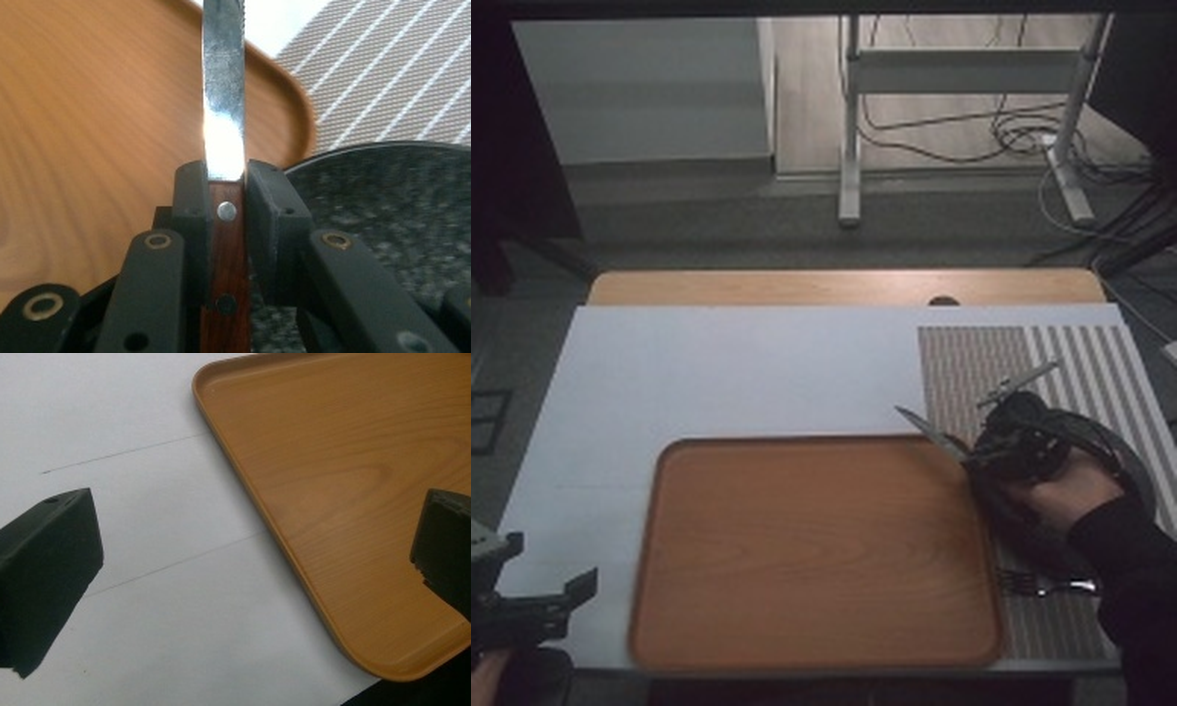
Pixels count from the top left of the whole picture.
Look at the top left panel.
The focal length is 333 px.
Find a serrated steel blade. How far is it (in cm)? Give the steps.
Location: (223, 78)
Opposite edges: (204, 84), (244, 84)
Size in pixels = 244 - 204 = 40 px
Physical size ≈ 1.2 cm
Depth = focal length × physical size / size in pixels = 333 × 1.2 / 40 = 10.0 cm
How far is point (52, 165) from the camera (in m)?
0.159
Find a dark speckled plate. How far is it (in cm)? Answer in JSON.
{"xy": [407, 208], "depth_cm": 12.5}
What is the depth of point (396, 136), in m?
0.152
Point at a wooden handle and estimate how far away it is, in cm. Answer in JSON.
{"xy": [223, 239], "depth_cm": 8.9}
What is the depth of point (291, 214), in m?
0.076
